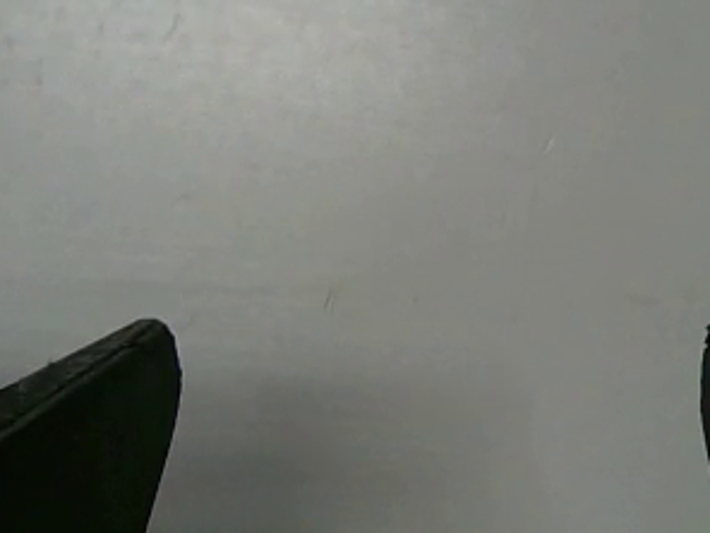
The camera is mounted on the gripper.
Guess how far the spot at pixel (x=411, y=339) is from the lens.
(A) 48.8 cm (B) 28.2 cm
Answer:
B
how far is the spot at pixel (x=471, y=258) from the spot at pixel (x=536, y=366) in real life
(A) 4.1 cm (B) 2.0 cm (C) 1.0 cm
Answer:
A
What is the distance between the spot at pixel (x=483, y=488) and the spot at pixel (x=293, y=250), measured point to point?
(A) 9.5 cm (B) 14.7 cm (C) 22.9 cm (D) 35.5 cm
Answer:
A
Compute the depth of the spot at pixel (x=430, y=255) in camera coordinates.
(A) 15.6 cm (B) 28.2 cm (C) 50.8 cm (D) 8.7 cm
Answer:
B
